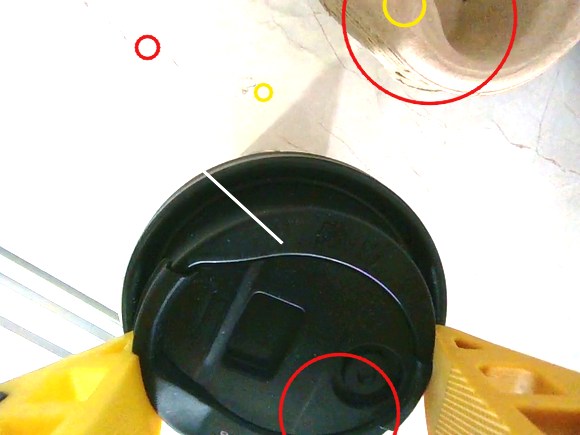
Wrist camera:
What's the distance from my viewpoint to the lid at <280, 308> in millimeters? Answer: 79
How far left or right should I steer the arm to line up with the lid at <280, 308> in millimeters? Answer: left: 3
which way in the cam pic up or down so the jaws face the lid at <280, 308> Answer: up
